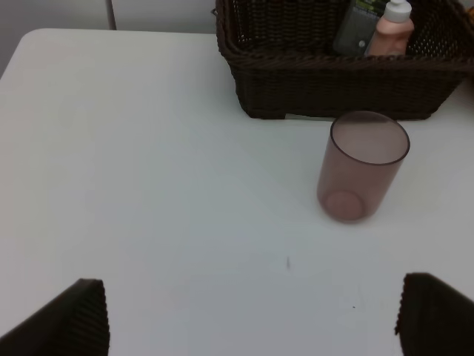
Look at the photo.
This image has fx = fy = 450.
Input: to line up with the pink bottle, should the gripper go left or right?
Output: right
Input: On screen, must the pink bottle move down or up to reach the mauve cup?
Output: down
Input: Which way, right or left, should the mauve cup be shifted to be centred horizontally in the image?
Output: left
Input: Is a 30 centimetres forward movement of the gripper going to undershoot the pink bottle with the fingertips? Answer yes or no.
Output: yes
